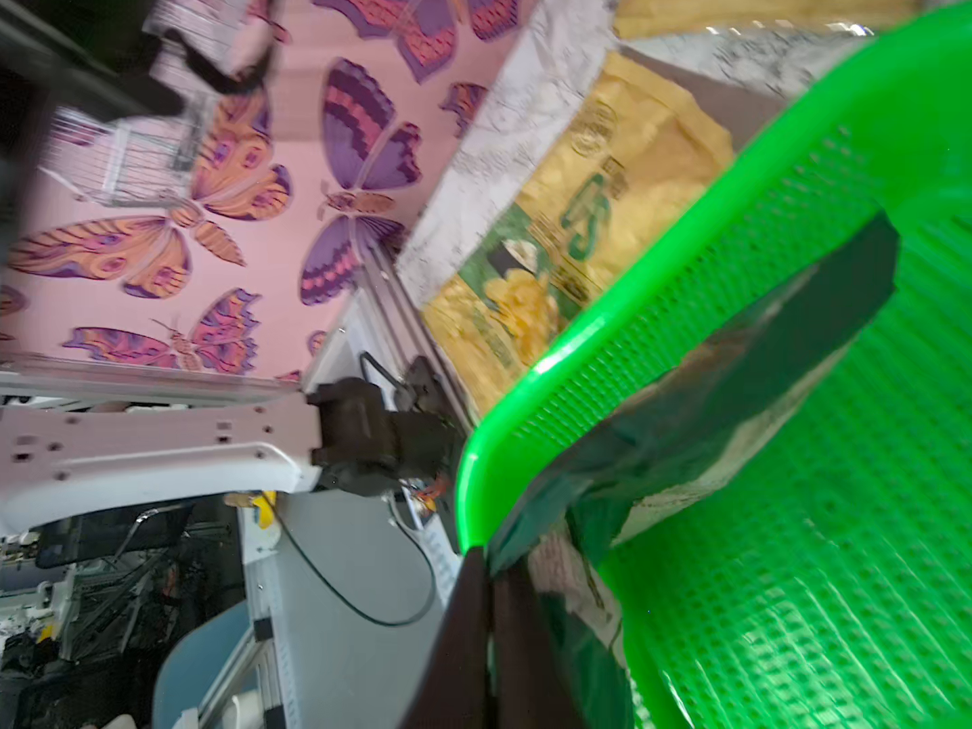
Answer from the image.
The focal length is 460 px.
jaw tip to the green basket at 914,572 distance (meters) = 0.247
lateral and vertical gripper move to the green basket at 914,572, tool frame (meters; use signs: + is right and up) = [0.202, -0.115]
